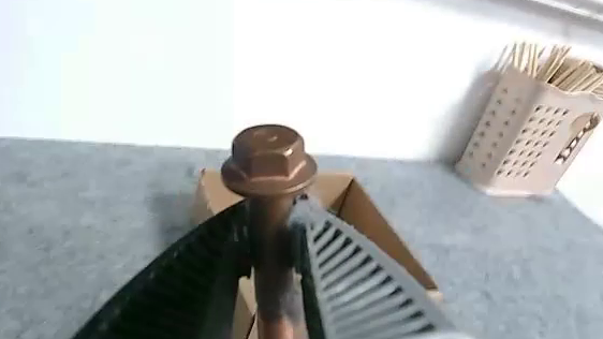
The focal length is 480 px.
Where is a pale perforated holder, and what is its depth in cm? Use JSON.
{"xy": [537, 132], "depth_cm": 58.1}
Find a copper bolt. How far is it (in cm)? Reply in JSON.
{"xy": [267, 162], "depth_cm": 10.4}
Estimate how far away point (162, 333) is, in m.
0.085
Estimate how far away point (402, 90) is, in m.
0.581
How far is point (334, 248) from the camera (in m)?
0.104
